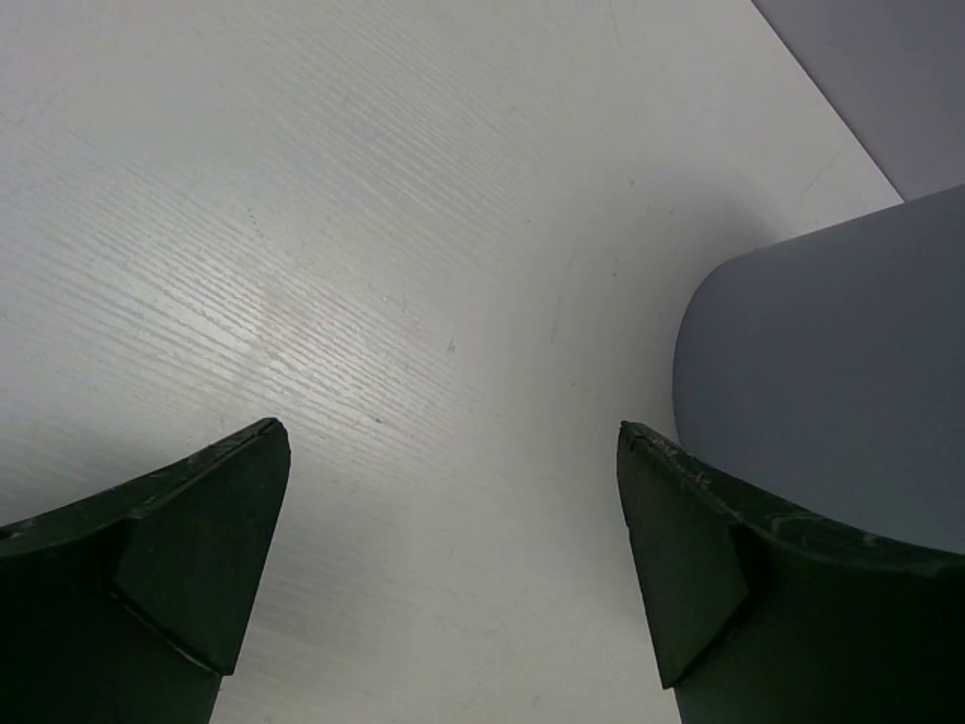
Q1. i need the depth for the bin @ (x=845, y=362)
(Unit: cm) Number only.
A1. 27.9

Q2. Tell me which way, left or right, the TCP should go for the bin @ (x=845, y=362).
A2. right

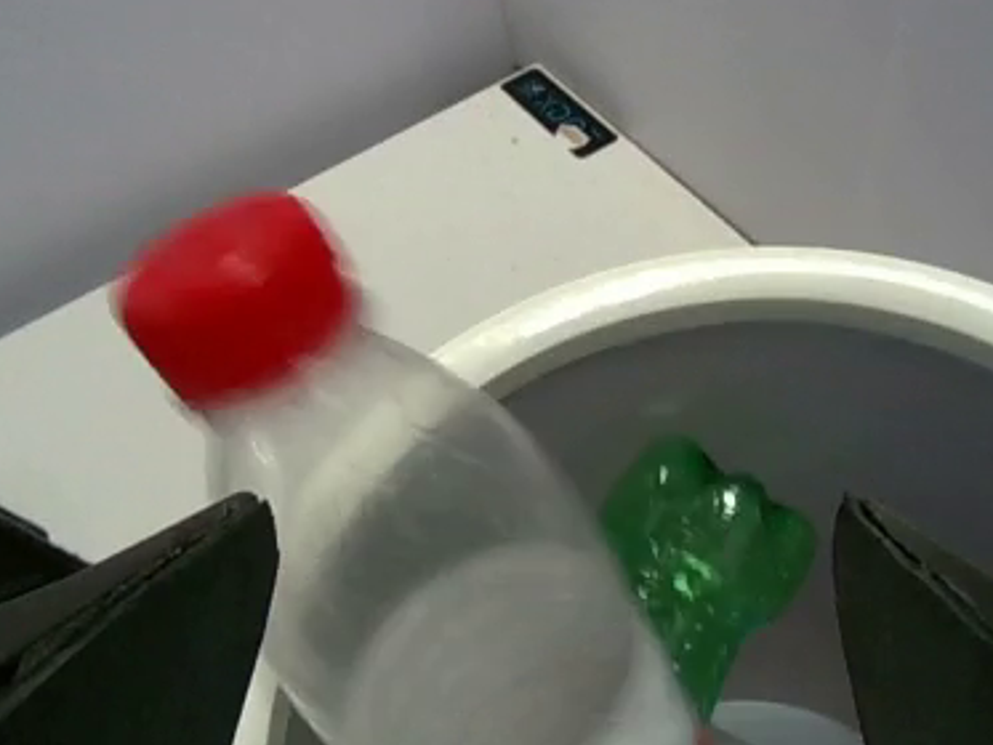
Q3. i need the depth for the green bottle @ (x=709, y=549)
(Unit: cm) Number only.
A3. 30.9

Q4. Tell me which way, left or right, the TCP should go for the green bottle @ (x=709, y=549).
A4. right

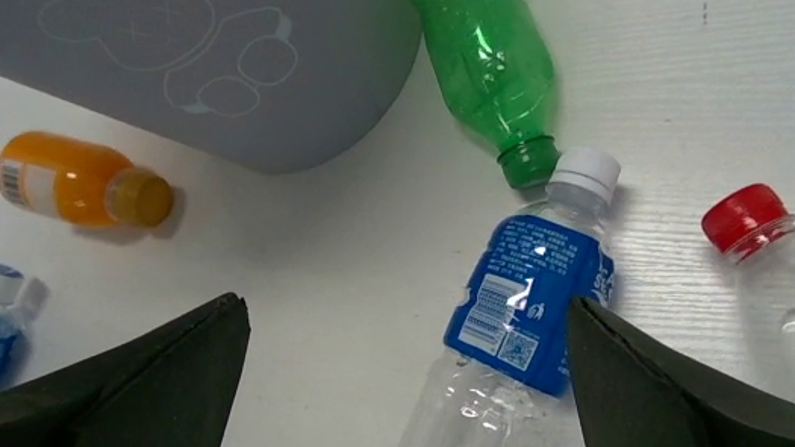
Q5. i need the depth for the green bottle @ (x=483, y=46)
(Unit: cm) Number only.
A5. 31.9

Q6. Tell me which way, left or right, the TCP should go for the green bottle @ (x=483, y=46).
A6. right

